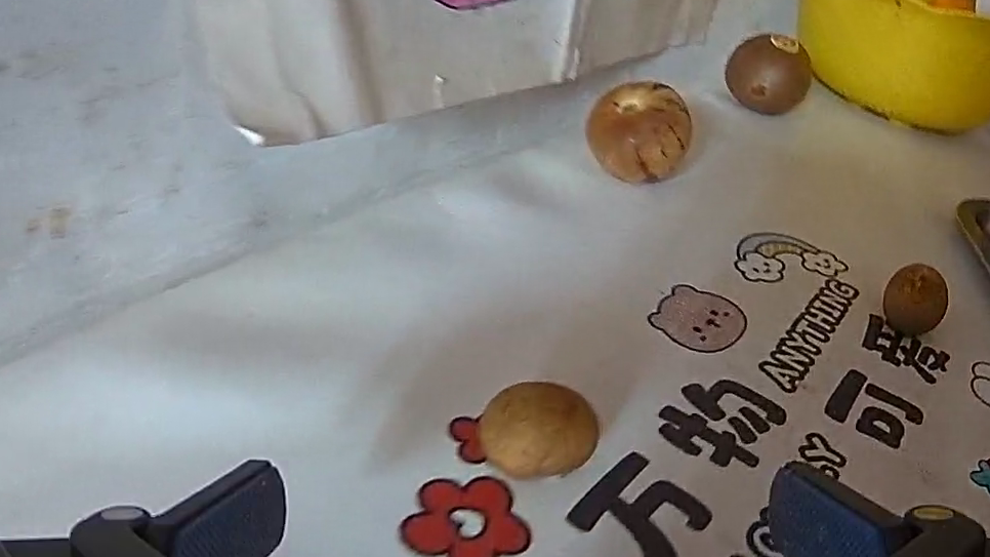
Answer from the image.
Query: Suppose you set the small tan oval fruit at (767, 74) and the round brown-streaked fruit at (539, 431) one over the other. Which one could be fully concealed beneath the other, the small tan oval fruit at (767, 74) or the round brown-streaked fruit at (539, 431)?
Result: the round brown-streaked fruit
Query: After rotating the image 180 degrees, does the small tan oval fruit at (767, 74) appear to the left of the round brown-streaked fruit at (539, 431)?
Result: yes
Query: Is it false that the small tan oval fruit at (767, 74) is smaller than the round brown-streaked fruit at (539, 431) in real life?
Result: yes
Query: On a centred gripper, which side is a bumper pad against the small tan oval fruit at (767, 74) least needed, right or left?
Result: left
